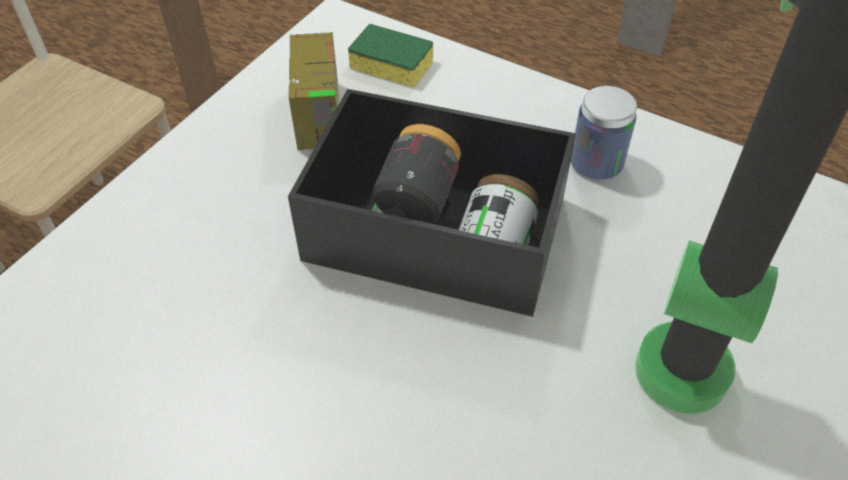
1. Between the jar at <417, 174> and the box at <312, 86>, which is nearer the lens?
Should be the jar.
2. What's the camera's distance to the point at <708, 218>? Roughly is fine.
Roughly 107 cm.
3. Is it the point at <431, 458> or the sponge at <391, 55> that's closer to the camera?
The closer one is the point at <431, 458>.
